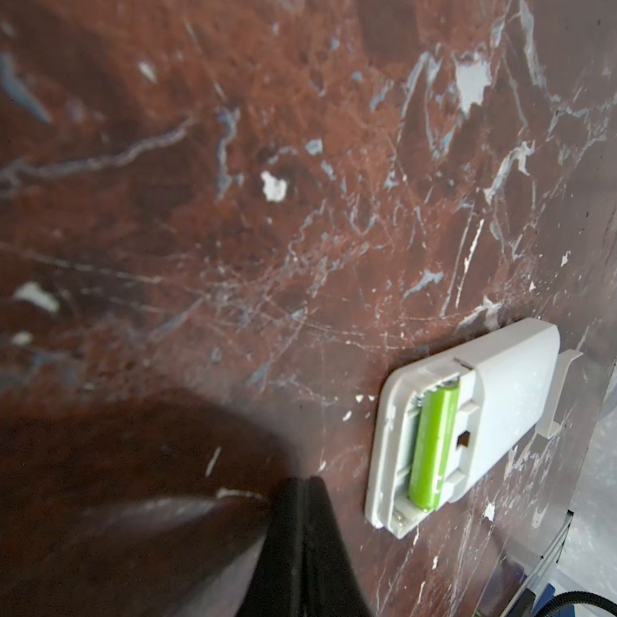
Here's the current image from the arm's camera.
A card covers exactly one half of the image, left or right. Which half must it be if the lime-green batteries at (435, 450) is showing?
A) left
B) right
A)
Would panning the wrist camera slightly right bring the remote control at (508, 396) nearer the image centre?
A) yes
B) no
A)
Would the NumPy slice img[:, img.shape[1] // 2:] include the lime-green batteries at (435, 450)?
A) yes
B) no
A)
